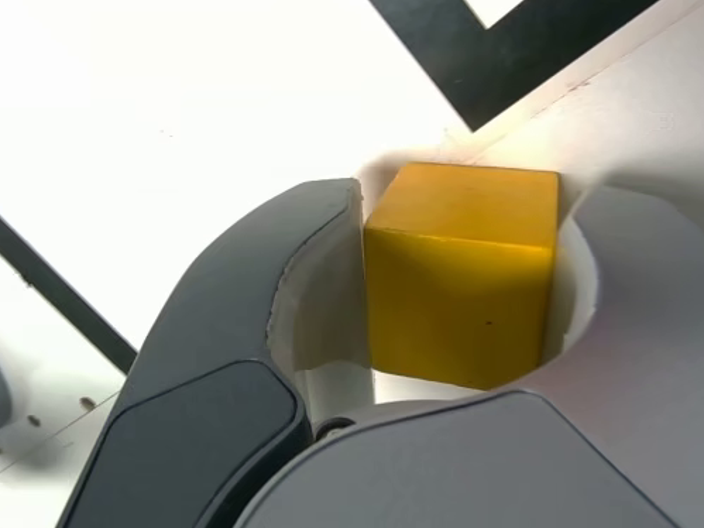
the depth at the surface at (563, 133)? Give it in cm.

It's 13.4 centimeters away.

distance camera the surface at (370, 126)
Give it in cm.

About 14.9 centimeters from the camera.

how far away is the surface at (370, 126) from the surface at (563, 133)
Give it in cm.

About 5.0 centimeters apart.

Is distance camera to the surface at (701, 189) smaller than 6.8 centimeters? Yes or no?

no

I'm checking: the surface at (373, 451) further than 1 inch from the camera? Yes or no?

yes

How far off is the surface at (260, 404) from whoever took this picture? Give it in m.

Looks like 0.072 meters.

